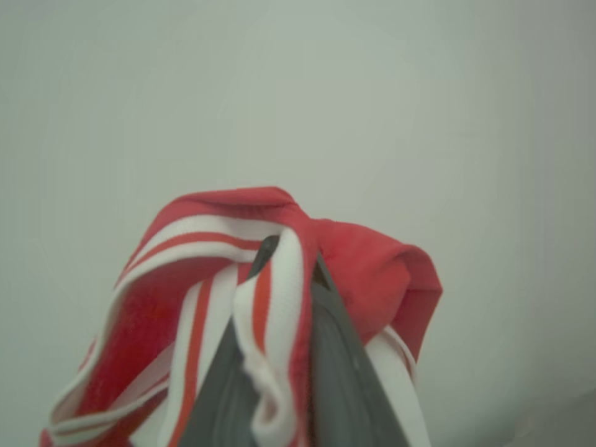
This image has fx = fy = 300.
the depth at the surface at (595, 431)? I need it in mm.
494 mm
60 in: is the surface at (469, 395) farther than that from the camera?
No
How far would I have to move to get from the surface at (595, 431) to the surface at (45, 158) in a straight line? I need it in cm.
95.0 cm
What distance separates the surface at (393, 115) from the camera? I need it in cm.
48.0 cm
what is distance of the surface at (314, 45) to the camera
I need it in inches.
17.1 in
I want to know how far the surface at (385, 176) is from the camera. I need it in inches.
19.2 in
